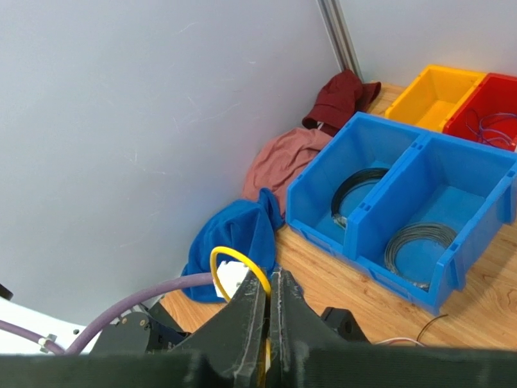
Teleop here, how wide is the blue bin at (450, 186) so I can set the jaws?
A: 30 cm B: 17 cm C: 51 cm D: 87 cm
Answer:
B: 17 cm
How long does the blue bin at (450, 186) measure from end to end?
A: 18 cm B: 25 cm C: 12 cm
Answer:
B: 25 cm
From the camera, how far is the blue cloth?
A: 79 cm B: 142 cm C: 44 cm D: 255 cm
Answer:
A: 79 cm
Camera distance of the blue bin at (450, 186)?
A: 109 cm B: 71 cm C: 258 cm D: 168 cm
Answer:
B: 71 cm
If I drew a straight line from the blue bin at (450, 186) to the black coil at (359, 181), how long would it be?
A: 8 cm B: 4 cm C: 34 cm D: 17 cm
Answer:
D: 17 cm
